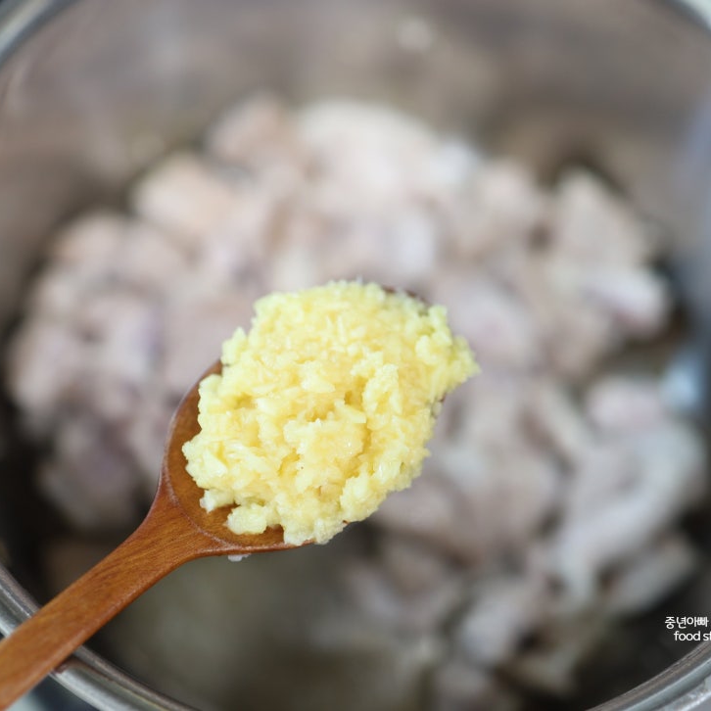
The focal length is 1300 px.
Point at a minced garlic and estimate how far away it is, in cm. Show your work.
Pixel: (324, 408)
Edge pixels: (207, 508), (442, 308)
Span in pixels = √((442 - 207)² + (508 - 308)²) = 309 px
True span ≈ 5.6 cm
Depth = focal length · true span / span in pixels = 1300 · 5.6 / 309 = 23.6 cm
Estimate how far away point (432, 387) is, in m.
0.24
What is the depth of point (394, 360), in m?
0.24
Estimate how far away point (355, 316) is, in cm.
24.0
